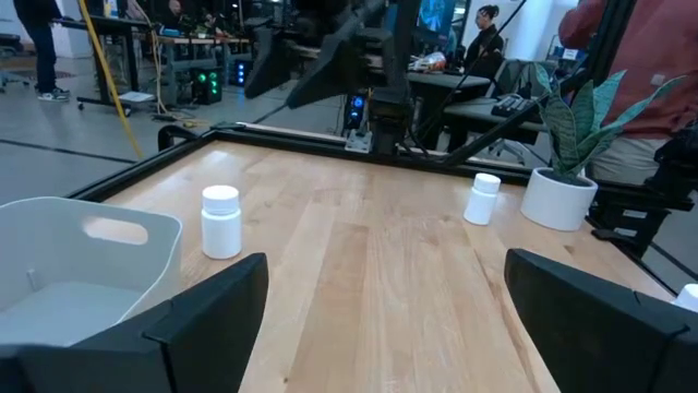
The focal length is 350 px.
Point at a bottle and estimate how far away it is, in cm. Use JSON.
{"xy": [221, 219], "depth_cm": 36.4}
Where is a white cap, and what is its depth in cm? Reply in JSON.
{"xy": [221, 195], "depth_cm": 35.8}
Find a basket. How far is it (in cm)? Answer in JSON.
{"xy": [81, 278], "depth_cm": 32.1}
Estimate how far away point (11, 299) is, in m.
0.28
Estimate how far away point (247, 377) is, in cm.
26.0
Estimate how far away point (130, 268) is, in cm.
31.9
